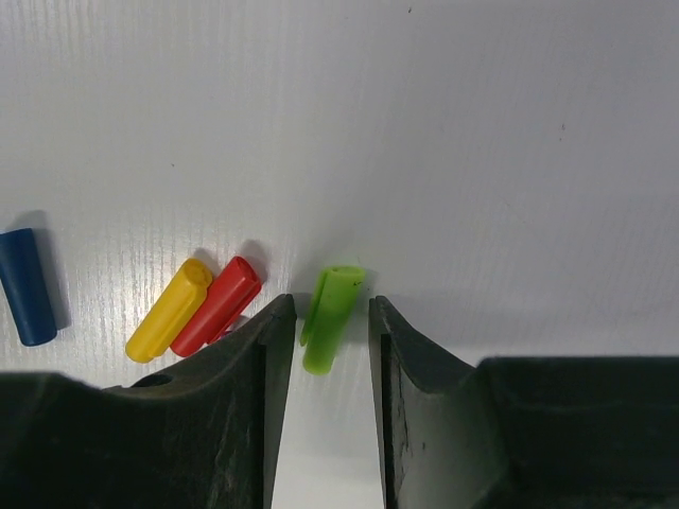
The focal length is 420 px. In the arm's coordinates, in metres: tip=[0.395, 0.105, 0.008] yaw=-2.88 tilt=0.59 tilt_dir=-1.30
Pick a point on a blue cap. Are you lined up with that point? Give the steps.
Blue cap: pixel (22, 278)
Going straight down, the gripper lands at: (338, 298)
Error right in the image ≈ -0.106 m
Error up in the image ≈ 0.010 m
Image right, in the arm's axes = (cos(yaw), sin(yaw)) = (cos(-2.88), sin(-2.88)) = (-0.966, -0.259)
Image up, in the arm's axes = (-sin(yaw), cos(yaw)) = (0.259, -0.966)
Move = error right × image right + error up × image up = -0.106 × (-0.966, -0.259) + 0.010 × (0.259, -0.966) = (0.105, 0.018) m
Target = tip + move = (0.395, 0.105) + (0.105, 0.018) = (0.500, 0.123) m
Length of the move = √(0.105² + 0.018²) = 0.107 m
Lined up (within 0.02 m)? 0.107 ≥ 0.02, so no
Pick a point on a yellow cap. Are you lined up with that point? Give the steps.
Yellow cap: pixel (185, 294)
Going straight down, the gripper lands at: (338, 298)
Error right in the image ≈ -0.051 m
Error up in the image ≈ 0.005 m
Image right, in the arm's axes = (cos(yaw), sin(yaw)) = (cos(-2.88), sin(-2.88)) = (-0.966, -0.259)
Image up, in the arm's axes = (-sin(yaw), cos(yaw)) = (0.259, -0.966)
Move = error right × image right + error up × image up = -0.051 × (-0.966, -0.259) + 0.005 × (0.259, -0.966) = (0.051, 0.008) m
Target = tip + move = (0.395, 0.105) + (0.051, 0.008) = (0.446, 0.113) m
Length of the move = √(0.051² + 0.008²) = 0.052 m
Lined up (within 0.02 m)? 0.052 ≥ 0.02, so no
